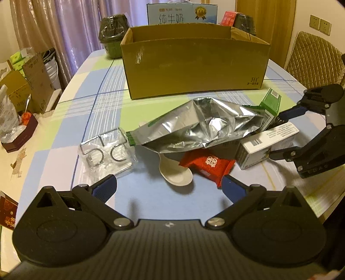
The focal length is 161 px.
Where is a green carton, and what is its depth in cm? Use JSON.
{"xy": [271, 105], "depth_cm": 19.3}
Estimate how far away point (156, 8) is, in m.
0.443
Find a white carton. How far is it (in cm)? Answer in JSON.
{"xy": [267, 144], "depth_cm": 19.4}
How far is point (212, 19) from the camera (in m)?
0.495
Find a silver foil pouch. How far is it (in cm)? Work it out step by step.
Pixel: (200, 127)
Endpoints: (192, 100), (205, 148)
Apparent size = √((205 - 192)² + (148 - 100)²) = 50 px
True size ≈ 6.3 cm
Distance = focal length × true size / apparent size = 161 × 6.3 / 50 = 20.3 cm
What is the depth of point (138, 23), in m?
1.226
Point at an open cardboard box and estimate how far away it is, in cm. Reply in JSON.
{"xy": [193, 64], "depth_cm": 30.0}
